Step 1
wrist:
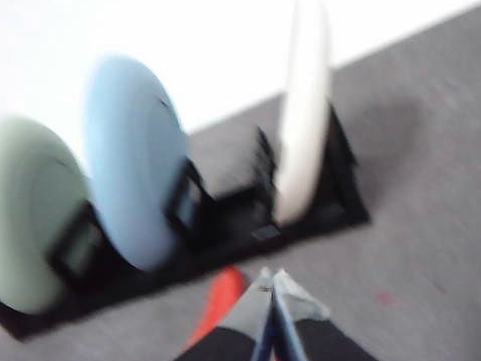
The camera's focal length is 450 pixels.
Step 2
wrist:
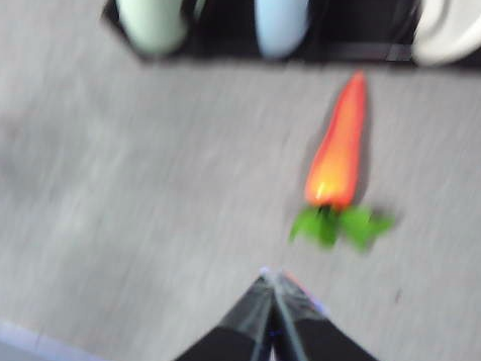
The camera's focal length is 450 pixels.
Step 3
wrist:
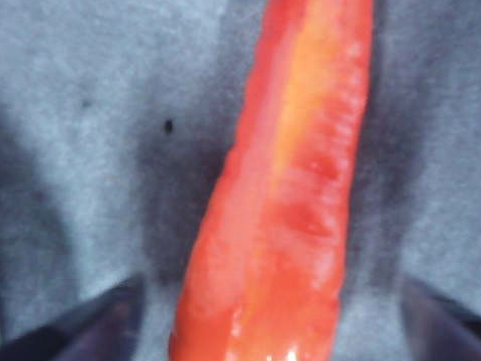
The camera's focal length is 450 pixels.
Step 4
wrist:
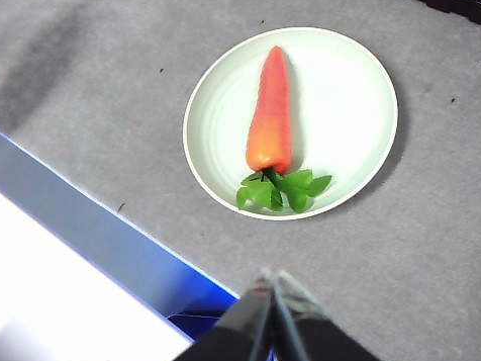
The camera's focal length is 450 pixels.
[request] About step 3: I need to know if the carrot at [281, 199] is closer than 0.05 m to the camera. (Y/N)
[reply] N
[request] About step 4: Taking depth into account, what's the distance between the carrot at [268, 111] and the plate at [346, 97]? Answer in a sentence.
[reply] The vector from the carrot at [268, 111] to the plate at [346, 97] has a length of 0.081 m.
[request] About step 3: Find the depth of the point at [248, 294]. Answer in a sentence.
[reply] The point at [248, 294] sits 0.102 m from the camera.
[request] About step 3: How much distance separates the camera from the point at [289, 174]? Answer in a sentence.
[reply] The range from the camera to the point at [289, 174] is 0.107 m.
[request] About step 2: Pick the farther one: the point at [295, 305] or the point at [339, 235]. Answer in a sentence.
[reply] Ranking the point at [295, 305] and the point at [339, 235] by depth, the farther comes out as the point at [339, 235].
